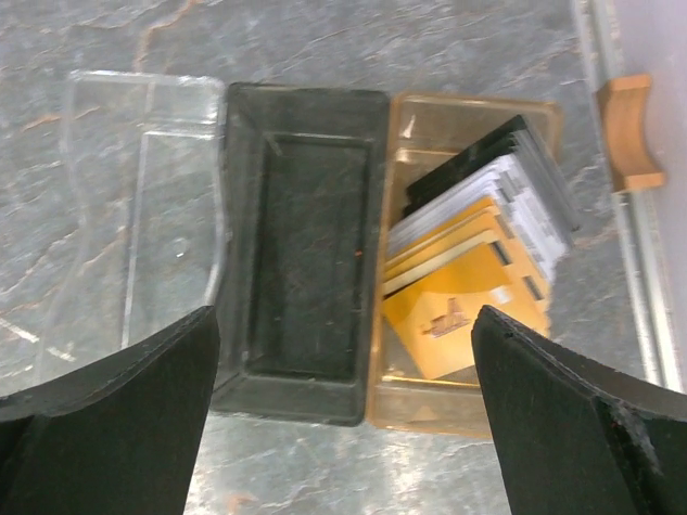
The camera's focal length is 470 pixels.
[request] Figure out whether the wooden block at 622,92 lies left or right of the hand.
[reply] The wooden block at 622,92? right.
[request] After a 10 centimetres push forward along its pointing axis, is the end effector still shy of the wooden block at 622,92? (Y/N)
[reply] Y.
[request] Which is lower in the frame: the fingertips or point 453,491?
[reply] In the frame, point 453,491 appears lower than the fingertips.
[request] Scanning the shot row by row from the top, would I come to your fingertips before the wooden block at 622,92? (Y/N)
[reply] N.
